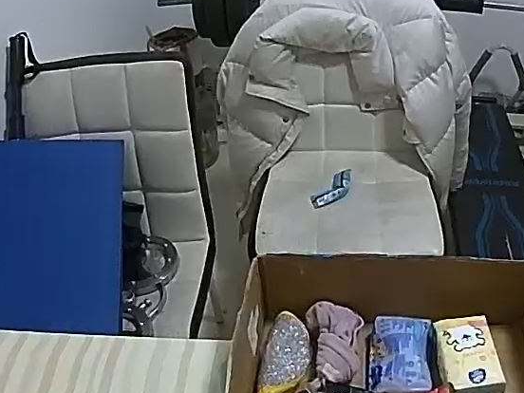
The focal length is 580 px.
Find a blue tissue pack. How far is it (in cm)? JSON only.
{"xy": [400, 352], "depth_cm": 62.9}
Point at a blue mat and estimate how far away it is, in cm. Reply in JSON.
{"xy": [51, 235], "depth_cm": 103.4}
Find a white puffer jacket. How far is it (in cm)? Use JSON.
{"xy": [431, 72], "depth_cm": 131.3}
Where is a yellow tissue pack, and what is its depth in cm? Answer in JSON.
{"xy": [472, 352], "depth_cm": 61.4}
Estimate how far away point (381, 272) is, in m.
0.649
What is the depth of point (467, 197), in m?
1.738
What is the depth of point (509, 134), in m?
1.920
